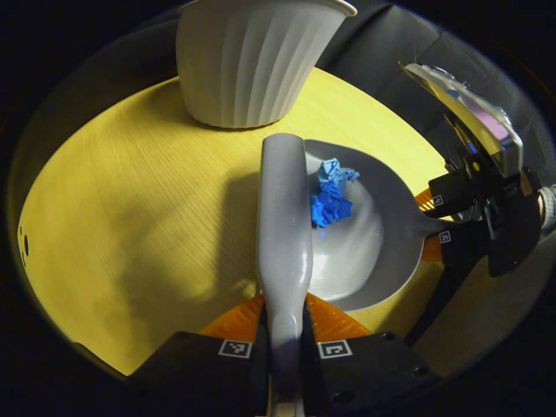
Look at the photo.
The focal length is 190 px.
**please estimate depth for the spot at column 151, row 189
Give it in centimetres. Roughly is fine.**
18cm

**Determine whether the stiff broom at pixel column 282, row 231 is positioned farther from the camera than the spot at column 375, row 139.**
No

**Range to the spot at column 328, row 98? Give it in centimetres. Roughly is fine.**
30cm

